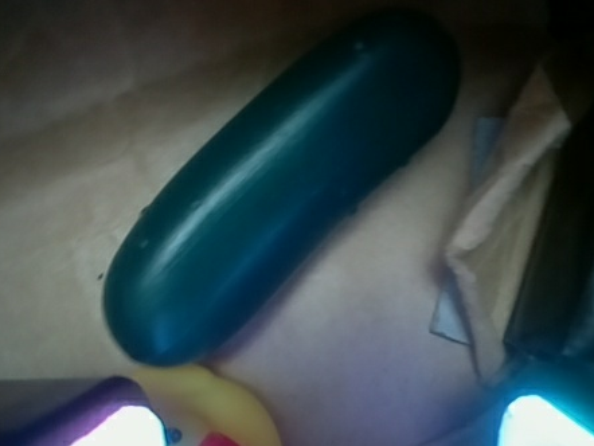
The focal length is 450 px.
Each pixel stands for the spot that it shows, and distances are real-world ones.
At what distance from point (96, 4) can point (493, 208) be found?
7.9 cm

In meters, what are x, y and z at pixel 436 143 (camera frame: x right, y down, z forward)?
(0.027, -0.016, 0.086)

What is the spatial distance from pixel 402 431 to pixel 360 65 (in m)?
0.06

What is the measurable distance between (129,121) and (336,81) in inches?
1.57

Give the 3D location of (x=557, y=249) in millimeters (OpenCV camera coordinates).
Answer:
(46, 4, 75)

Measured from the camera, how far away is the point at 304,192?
70mm

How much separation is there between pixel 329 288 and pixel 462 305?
0.03 m

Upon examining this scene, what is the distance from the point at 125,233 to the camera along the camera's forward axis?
8.1cm

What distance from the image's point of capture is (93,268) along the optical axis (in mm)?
80

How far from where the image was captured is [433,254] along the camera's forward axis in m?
0.08

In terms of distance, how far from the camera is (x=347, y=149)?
2.80 inches

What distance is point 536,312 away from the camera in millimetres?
74

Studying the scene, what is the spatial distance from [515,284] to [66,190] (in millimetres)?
85

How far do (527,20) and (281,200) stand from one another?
6.4 centimetres

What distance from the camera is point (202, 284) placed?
6.9cm

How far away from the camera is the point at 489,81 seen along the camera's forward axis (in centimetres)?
8.7

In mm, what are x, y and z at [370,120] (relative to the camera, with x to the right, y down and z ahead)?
(12, -16, 71)

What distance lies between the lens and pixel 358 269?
82mm
